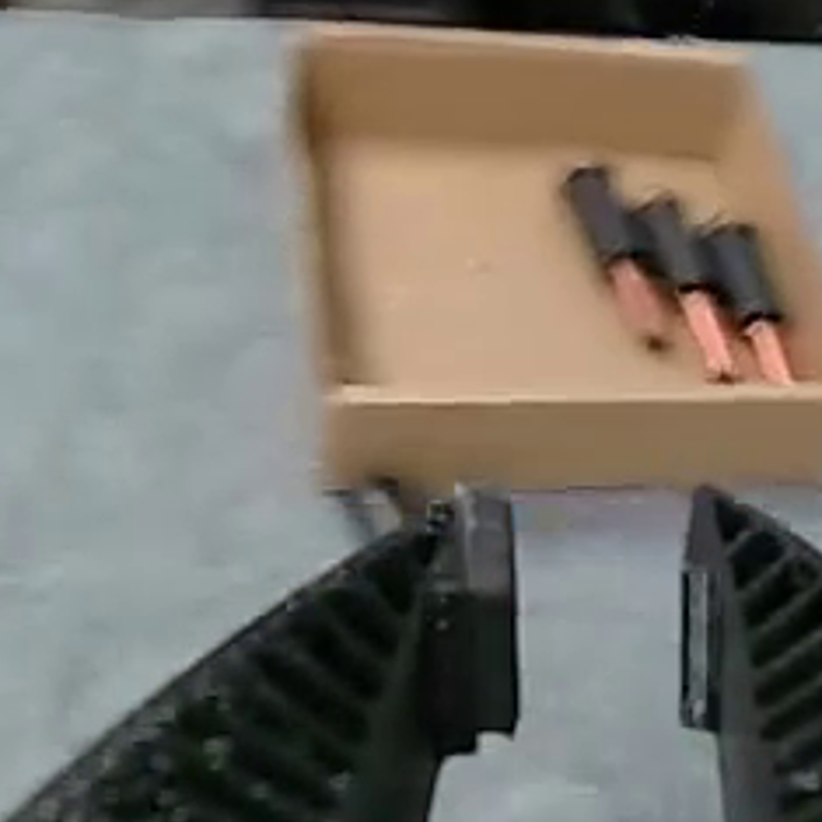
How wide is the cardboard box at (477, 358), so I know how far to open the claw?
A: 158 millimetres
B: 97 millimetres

A

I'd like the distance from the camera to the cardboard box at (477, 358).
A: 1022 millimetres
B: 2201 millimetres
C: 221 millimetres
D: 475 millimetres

D

